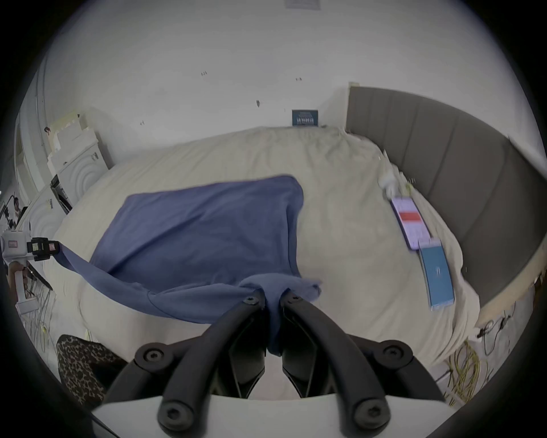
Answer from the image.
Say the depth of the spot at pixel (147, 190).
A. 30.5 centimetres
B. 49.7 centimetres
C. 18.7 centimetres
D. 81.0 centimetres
B. 49.7 centimetres
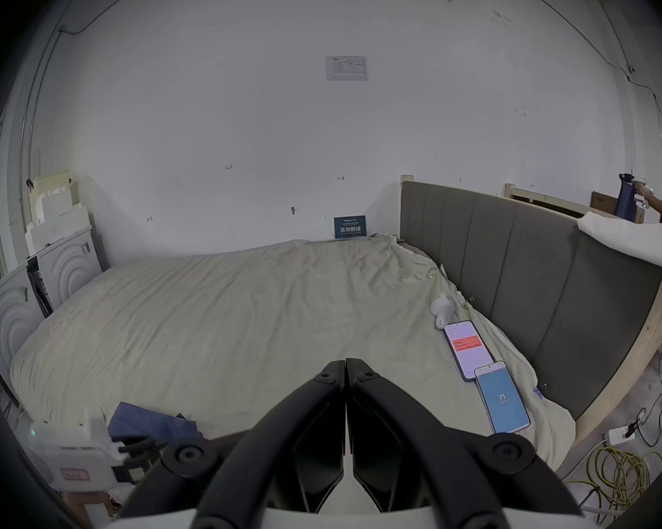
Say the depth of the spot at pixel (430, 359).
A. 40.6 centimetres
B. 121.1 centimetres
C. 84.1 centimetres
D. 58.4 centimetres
A. 40.6 centimetres
